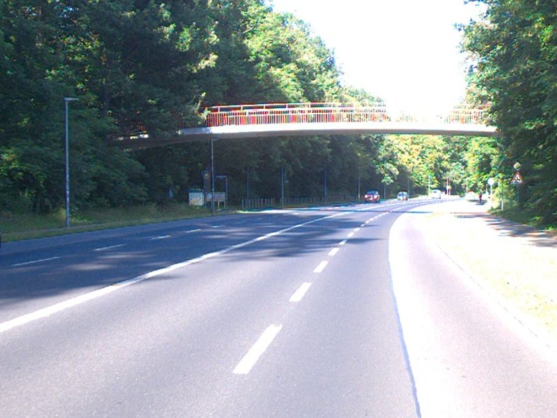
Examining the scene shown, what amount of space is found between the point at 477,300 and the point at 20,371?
7780mm

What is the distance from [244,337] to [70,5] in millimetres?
52827

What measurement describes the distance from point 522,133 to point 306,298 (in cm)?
3168

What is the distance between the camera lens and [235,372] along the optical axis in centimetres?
901

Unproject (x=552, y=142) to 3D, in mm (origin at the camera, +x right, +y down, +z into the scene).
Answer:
(10941, -2511, 42054)

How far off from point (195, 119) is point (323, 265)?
47.7 m

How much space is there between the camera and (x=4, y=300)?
14.6 m

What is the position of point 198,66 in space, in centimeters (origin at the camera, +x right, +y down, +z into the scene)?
(-504, -865, 6901)

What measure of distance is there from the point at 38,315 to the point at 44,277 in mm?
5532

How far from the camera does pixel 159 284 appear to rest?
17.3 m

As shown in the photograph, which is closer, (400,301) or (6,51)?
(400,301)

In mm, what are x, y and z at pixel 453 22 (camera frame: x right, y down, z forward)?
(7462, -7598, 45064)

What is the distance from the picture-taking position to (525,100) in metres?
45.0

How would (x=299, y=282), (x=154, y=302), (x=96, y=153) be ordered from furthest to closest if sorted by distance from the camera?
1. (x=96, y=153)
2. (x=299, y=282)
3. (x=154, y=302)

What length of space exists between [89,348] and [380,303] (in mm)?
5139

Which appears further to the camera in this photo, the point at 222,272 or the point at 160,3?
the point at 160,3

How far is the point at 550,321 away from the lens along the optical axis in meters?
12.7

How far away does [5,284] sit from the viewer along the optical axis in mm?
16733

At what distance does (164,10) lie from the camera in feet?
213

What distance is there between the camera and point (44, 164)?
169 feet

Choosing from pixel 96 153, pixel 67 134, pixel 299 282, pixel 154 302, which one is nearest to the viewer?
pixel 154 302

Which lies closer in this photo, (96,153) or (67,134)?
(67,134)

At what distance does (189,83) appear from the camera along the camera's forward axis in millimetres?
70673
